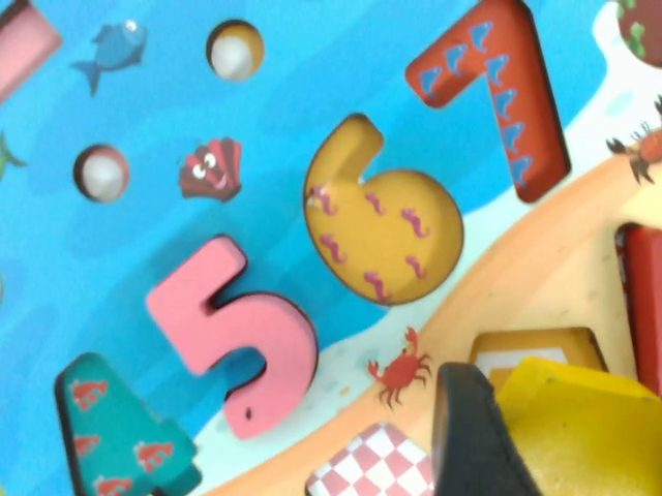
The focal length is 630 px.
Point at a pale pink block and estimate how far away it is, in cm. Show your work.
Pixel: (261, 320)
Opposite edges: (190, 369), (287, 301)
Size in the image = √((287 - 190)² + (369 - 301)²) = 118 px
True size ≈ 2.2 cm
Depth = focal length × true size / size in the image = 630 × 2.2 / 118 = 11.7 cm
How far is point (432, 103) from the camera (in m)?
0.119
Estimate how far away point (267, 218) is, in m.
0.121
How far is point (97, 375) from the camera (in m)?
0.126
